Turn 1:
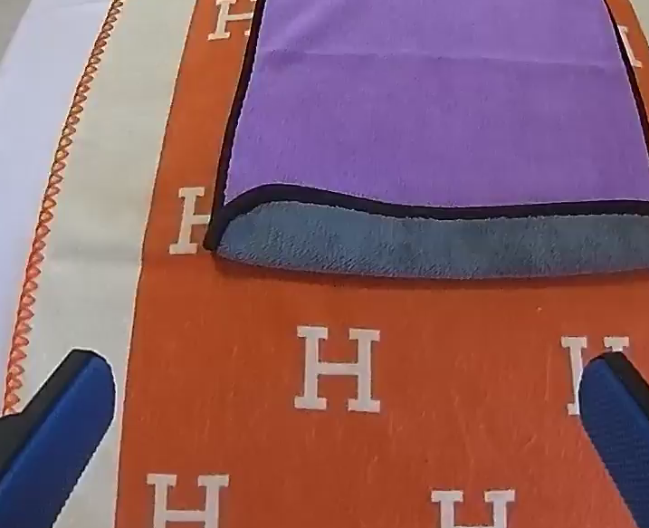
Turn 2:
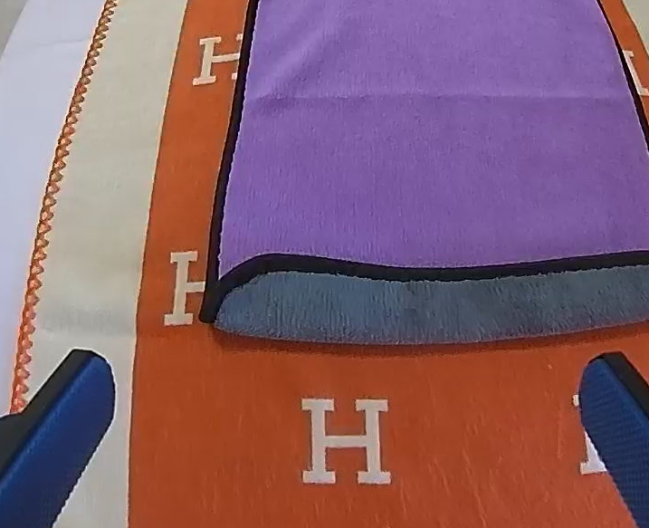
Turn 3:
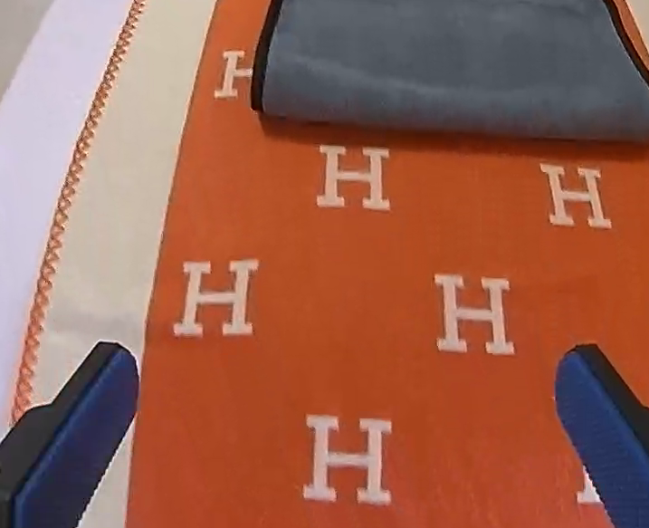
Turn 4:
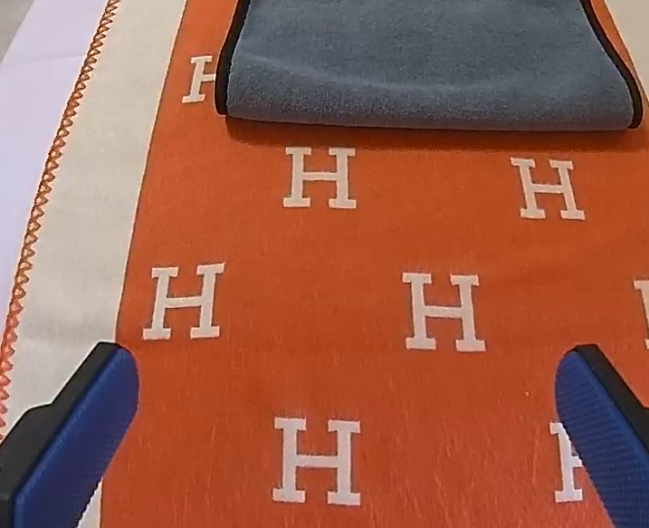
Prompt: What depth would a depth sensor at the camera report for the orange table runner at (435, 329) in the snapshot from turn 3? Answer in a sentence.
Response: The orange table runner at (435, 329) in the snapshot from turn 3 lies at roughly 313 millimetres from the camera.

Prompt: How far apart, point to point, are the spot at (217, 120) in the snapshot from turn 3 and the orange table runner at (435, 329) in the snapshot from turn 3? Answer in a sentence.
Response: The segment joining the spot at (217, 120) in the snapshot from turn 3 and the orange table runner at (435, 329) in the snapshot from turn 3 has a length of 205 millimetres.

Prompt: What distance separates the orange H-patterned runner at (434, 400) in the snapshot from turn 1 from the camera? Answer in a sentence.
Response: From where the picture was taken, the orange H-patterned runner at (434, 400) in the snapshot from turn 1 is about 290 millimetres away.

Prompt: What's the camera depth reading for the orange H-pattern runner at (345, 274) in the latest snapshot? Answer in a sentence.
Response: The orange H-pattern runner at (345, 274) in the latest snapshot has a depth from the camera of 325 millimetres.

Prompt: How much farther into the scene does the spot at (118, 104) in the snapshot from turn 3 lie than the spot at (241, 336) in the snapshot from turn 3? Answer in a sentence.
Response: Behind the spot at (241, 336) in the snapshot from turn 3, at a greater camera distance, sits the spot at (118, 104) in the snapshot from turn 3, by 71 millimetres.

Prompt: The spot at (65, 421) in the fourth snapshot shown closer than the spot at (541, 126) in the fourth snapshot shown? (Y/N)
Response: Y

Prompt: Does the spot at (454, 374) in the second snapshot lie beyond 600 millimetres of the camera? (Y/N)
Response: N

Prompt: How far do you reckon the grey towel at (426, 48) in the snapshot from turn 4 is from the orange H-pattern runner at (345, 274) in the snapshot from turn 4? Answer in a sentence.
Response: The 3D distance between the grey towel at (426, 48) in the snapshot from turn 4 and the orange H-pattern runner at (345, 274) in the snapshot from turn 4 comes to 185 millimetres.

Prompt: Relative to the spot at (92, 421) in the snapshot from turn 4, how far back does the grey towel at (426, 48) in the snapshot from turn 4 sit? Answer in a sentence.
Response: Behind the spot at (92, 421) in the snapshot from turn 4, at a greater camera distance, sits the grey towel at (426, 48) in the snapshot from turn 4, by 291 millimetres.

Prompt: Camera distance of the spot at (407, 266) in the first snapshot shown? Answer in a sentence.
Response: From where the picture was taken, the spot at (407, 266) in the first snapshot shown is about 308 millimetres away.

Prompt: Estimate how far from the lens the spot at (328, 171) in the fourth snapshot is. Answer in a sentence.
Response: Along the camera's viewing axis, the spot at (328, 171) in the fourth snapshot is 355 millimetres out.

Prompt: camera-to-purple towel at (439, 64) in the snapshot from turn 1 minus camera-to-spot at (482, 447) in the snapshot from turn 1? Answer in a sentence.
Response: With the spot at (482, 447) in the snapshot from turn 1 set to zero depth, the purple towel at (439, 64) in the snapshot from turn 1 sits at 90 millimetres.

